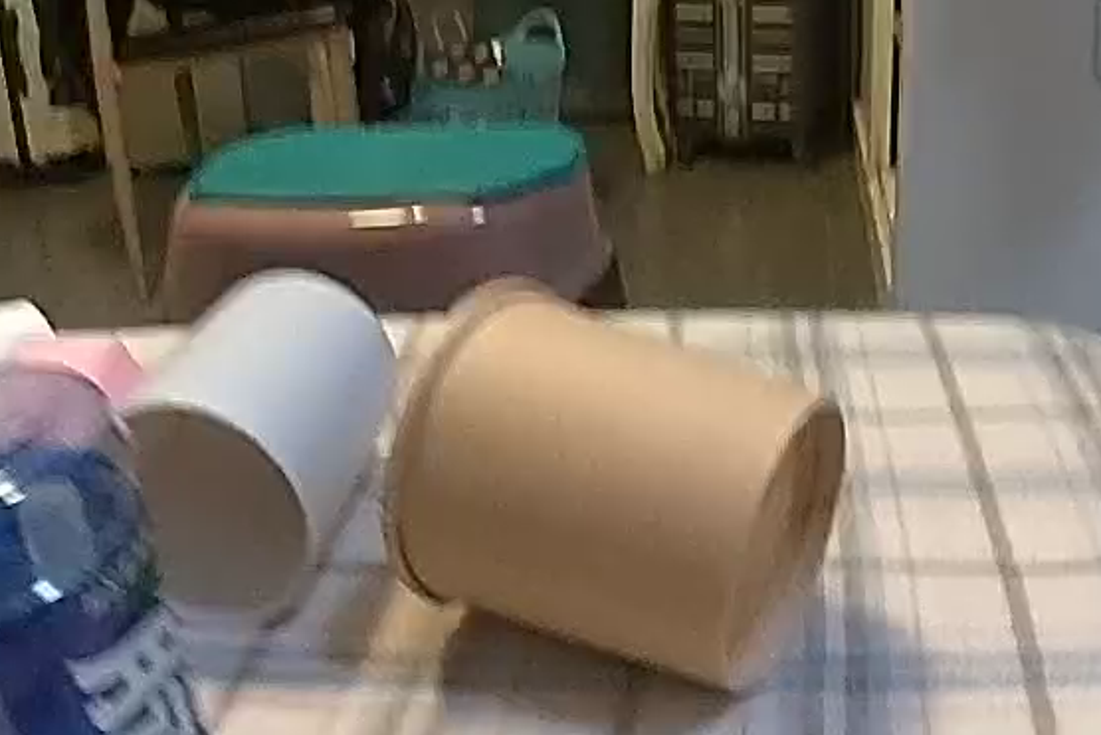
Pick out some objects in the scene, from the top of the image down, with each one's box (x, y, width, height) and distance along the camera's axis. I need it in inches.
1. teal and pink stool: [162, 123, 450, 198]; 31.8 in
2. white paper cup: [127, 269, 267, 349]; 11.7 in
3. brown paper cup: [384, 281, 460, 408]; 10.7 in

